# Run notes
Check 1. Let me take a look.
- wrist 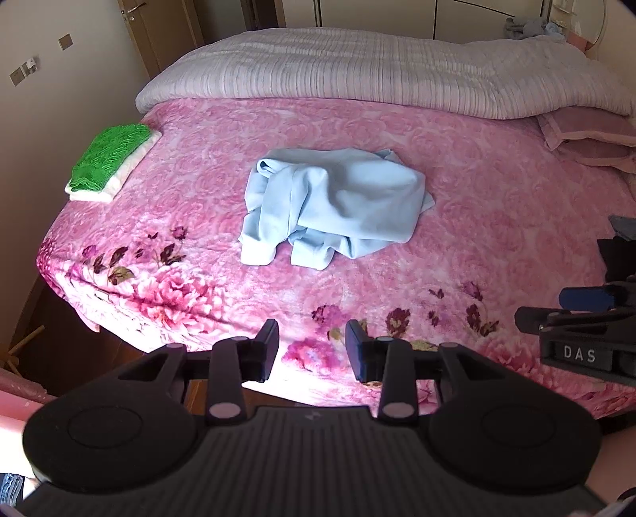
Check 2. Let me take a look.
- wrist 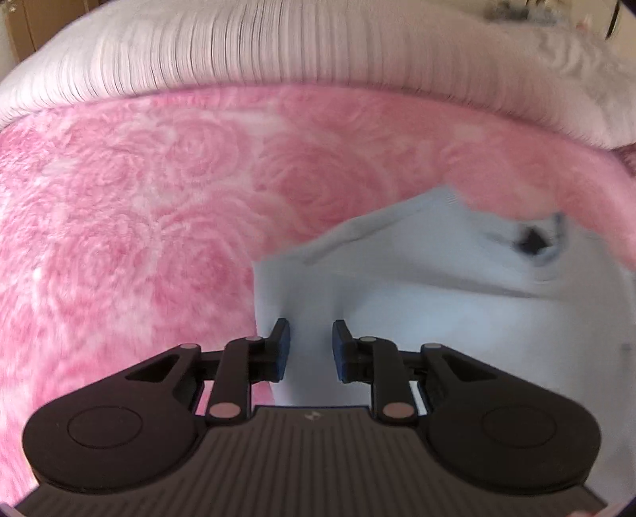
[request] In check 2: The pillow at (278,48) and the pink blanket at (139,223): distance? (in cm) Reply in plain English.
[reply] Straight-line distance, the pillow at (278,48) to the pink blanket at (139,223): 28.1 centimetres.
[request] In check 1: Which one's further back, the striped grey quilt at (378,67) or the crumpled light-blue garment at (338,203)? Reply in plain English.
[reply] Comparing how far the striped grey quilt at (378,67) and the crumpled light-blue garment at (338,203) are from the camera, the farther is the striped grey quilt.
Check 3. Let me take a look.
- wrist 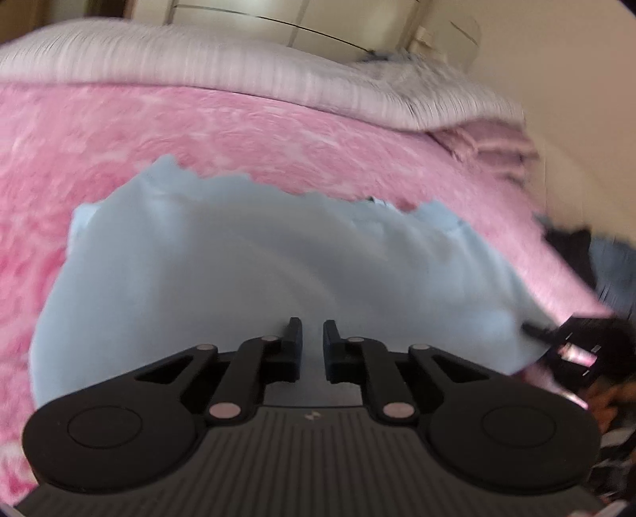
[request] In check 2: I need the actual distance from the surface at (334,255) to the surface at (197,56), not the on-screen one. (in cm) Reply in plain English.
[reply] Between the surface at (334,255) and the surface at (197,56), the distance is 33.9 centimetres.
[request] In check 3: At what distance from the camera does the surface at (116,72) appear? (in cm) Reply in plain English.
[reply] The surface at (116,72) has a depth from the camera of 46.0 centimetres.
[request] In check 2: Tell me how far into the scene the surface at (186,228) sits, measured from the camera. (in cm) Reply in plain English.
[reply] The estimated depth of the surface at (186,228) from the camera is 23.1 centimetres.
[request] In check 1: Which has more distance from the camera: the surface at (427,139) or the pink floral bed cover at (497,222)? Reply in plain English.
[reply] Of the two, the pink floral bed cover at (497,222) and the surface at (427,139), the farther is the surface at (427,139).
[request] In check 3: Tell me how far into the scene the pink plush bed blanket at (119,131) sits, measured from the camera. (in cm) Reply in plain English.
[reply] The estimated depth of the pink plush bed blanket at (119,131) from the camera is 34.9 centimetres.
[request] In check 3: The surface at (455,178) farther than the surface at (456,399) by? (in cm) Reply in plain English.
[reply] Along the depth axis, the surface at (455,178) lies beyond the surface at (456,399) by 63.2 centimetres.
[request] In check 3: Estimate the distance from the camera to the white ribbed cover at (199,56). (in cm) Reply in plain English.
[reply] From the look of it, the white ribbed cover at (199,56) is 52.9 centimetres from the camera.
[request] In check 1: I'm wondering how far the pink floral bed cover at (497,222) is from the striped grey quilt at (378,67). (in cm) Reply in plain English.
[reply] The distance separating the striped grey quilt at (378,67) and the pink floral bed cover at (497,222) is roughly 61.7 centimetres.
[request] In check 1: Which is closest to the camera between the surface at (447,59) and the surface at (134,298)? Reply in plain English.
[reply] Checking the surface at (447,59) against the surface at (134,298), the one with less depth is the surface at (134,298).
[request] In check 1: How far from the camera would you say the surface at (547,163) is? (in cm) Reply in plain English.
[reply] The camera sees the surface at (547,163) at a depth of 69.1 centimetres.
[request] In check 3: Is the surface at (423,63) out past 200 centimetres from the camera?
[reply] No.
